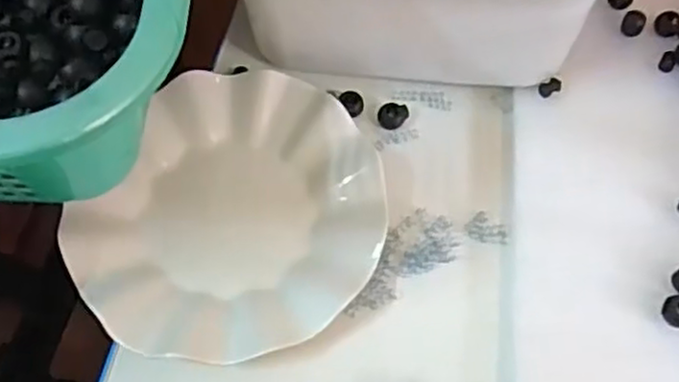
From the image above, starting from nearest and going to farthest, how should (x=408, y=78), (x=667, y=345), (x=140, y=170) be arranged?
(x=667, y=345)
(x=140, y=170)
(x=408, y=78)

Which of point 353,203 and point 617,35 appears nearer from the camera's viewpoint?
point 353,203

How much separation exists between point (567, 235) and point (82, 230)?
28.4 cm

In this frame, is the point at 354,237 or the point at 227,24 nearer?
the point at 354,237

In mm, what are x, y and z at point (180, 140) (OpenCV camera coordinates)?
(-100, -32, 439)

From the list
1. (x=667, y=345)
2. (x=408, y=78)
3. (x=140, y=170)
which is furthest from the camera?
(x=408, y=78)

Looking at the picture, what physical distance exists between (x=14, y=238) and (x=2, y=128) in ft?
1.083

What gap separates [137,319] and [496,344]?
19.8cm

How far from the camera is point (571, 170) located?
443 millimetres

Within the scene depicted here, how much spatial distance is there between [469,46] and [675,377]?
8.97 inches

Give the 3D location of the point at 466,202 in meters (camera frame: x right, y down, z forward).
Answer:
(0.079, 0.007, 0.434)

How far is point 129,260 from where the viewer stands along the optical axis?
1.300 ft

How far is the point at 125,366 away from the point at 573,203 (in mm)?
281

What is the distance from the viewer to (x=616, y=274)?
40.6 cm

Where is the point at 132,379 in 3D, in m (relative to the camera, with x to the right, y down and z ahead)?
(-0.112, 0.102, 0.377)

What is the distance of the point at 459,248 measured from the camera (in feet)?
1.374

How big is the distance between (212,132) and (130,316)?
0.130 meters

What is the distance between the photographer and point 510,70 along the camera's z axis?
0.467m

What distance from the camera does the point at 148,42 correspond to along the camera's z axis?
23.6 cm

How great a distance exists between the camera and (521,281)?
40.7 centimetres

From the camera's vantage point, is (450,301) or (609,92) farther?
(609,92)

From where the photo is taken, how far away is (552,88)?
464 mm

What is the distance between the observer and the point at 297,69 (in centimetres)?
47.5
